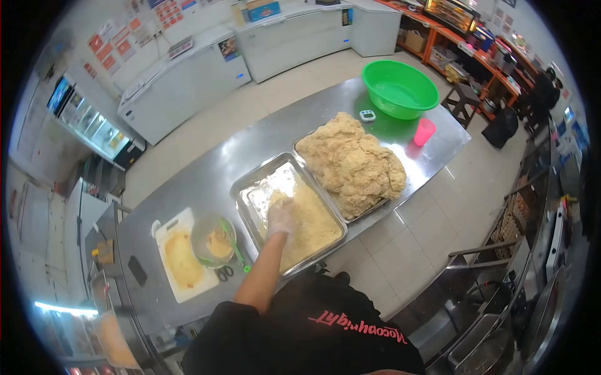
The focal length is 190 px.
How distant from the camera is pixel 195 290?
59.0 centimetres

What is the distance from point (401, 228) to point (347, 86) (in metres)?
1.136

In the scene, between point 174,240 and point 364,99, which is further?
point 364,99

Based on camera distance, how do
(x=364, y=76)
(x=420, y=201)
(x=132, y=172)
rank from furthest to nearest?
(x=132, y=172), (x=420, y=201), (x=364, y=76)

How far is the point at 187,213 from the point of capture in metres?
0.721

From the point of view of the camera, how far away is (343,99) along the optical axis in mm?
850

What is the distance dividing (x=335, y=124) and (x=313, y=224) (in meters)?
0.343

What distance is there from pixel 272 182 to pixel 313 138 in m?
0.226

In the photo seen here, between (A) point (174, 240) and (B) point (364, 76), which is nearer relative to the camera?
(A) point (174, 240)

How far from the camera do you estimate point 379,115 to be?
80.0cm

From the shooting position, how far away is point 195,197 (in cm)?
74.4

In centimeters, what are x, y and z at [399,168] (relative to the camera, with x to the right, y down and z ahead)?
(32.2, -7.8, 56.9)

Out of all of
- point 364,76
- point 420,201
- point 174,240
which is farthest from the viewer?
point 420,201

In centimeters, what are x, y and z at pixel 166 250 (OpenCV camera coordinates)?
(-57.7, 25.1, 65.2)

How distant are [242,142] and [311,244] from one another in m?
0.559

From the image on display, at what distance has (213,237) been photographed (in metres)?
0.660

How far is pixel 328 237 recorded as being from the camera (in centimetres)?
61.1

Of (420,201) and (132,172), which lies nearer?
(420,201)

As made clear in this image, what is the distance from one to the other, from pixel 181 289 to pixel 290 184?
612 mm

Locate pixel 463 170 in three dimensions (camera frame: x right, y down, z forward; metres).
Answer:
(1.892, -0.264, 1.627)

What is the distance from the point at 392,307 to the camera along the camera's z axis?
44.88 inches

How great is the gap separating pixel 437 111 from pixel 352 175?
682 millimetres

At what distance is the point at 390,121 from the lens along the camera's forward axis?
778mm
